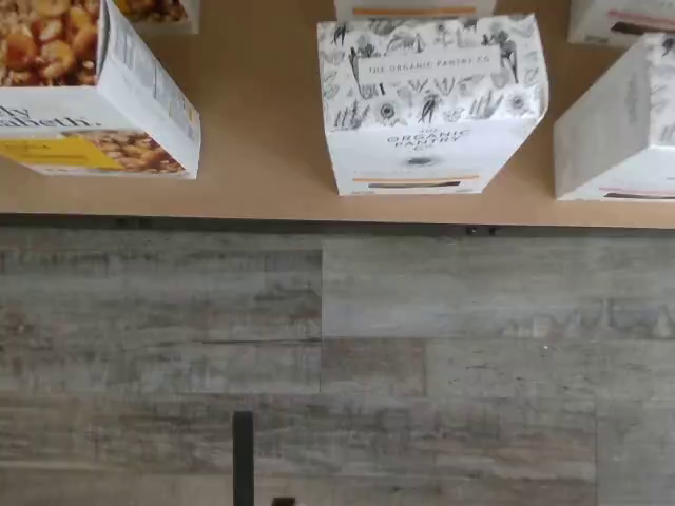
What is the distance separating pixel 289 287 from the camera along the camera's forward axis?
598 mm

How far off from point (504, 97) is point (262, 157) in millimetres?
246

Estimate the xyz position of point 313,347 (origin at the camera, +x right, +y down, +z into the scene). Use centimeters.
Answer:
(-3.0, 7.7, 59.1)

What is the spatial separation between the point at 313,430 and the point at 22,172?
33.8cm

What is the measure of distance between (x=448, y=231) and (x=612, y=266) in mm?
156

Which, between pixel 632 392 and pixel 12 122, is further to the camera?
pixel 632 392

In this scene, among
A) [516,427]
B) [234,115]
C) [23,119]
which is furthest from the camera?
[516,427]

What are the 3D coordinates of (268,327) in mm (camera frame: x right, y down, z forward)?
(-73, 59, 594)

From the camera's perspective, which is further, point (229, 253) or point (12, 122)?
point (229, 253)

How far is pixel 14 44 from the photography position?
0.342 metres

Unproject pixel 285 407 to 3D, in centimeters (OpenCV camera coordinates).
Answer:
(-5.6, 13.1, 58.5)

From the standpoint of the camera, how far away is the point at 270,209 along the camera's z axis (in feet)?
1.747

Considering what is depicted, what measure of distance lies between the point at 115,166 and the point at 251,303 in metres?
0.178

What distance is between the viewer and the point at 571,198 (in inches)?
20.17

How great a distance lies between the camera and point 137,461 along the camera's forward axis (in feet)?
1.923

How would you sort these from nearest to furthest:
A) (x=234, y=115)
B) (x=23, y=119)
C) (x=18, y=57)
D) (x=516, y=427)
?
1. (x=18, y=57)
2. (x=23, y=119)
3. (x=234, y=115)
4. (x=516, y=427)

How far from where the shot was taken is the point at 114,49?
0.352m

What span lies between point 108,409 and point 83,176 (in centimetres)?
21.5

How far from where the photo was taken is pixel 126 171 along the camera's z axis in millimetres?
509

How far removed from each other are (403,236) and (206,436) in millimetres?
260

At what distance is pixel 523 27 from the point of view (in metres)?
0.343

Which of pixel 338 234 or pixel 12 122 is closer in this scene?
pixel 12 122

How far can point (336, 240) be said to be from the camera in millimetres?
602
